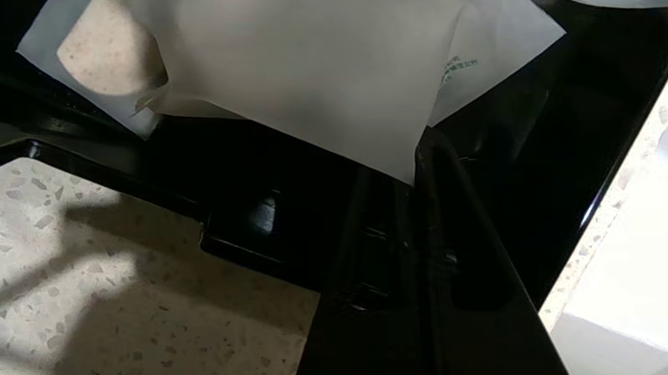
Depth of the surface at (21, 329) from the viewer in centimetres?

17.7 cm

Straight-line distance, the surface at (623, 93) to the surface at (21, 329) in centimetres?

18.9 cm

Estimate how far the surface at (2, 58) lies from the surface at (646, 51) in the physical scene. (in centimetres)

16.2 cm

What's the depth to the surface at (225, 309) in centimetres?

18.1 cm

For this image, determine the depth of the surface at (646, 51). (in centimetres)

12.5 cm

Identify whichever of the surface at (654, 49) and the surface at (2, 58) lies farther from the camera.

The surface at (2, 58)

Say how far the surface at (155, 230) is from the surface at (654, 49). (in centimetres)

14.7 cm

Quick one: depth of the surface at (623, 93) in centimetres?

12.8 cm

